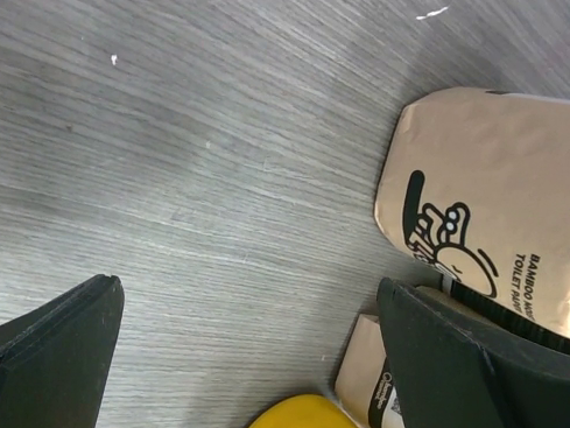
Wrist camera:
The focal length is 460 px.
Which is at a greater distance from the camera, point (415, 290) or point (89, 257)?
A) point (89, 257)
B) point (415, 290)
A
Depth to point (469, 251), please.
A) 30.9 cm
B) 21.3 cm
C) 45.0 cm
B
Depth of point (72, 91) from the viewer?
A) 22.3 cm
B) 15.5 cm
B
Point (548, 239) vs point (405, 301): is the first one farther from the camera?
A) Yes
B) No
A
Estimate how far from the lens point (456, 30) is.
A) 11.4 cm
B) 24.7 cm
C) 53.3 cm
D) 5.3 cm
B
